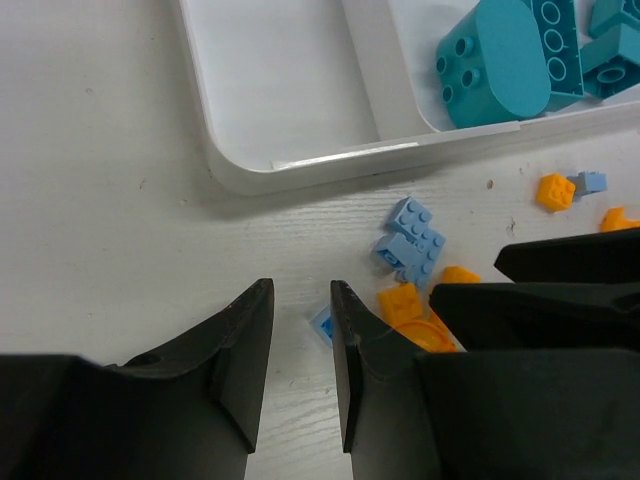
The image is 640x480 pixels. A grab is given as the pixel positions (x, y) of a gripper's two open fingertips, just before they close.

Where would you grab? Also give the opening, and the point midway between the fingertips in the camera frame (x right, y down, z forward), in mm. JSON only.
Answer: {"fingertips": [[562, 158], [568, 230]], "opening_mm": 43, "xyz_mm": [144, -30, 228]}

